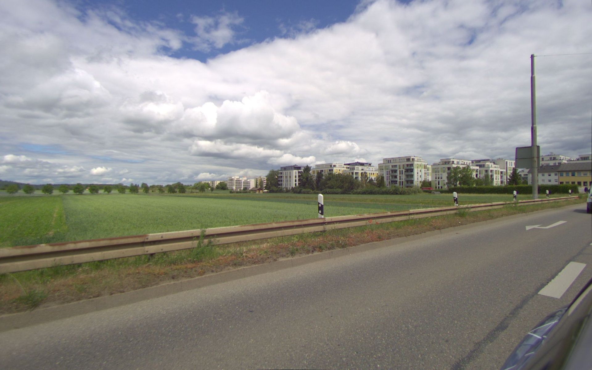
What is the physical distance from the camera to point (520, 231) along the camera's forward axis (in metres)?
9.93

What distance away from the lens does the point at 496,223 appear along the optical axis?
1188cm

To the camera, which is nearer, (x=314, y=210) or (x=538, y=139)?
(x=538, y=139)

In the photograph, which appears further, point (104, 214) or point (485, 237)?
point (104, 214)

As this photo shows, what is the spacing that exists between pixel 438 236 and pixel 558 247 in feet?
8.57

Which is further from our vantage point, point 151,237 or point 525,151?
point 525,151

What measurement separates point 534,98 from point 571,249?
61.0 feet

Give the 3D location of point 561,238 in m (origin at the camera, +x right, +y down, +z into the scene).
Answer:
(7.72, 1.56, 8.77)

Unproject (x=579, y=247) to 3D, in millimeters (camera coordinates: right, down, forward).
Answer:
(7019, 1546, 7466)

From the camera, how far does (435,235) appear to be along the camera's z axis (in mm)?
8989

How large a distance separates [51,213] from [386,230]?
116ft

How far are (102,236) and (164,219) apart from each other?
314 inches

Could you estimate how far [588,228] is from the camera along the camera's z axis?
10.8 m

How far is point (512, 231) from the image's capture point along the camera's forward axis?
9.86 meters

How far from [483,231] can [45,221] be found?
29.7m

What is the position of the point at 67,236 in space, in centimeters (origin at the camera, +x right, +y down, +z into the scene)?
(-946, 225, 1286)

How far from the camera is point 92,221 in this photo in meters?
21.1

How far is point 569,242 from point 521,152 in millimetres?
17125

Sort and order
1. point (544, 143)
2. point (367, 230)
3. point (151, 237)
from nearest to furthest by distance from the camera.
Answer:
point (367, 230)
point (151, 237)
point (544, 143)

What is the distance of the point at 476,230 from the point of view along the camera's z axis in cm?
997

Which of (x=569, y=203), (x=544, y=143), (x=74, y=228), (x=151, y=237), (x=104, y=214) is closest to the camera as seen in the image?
(x=151, y=237)

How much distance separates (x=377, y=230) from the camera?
7977mm

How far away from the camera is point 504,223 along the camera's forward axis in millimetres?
11786
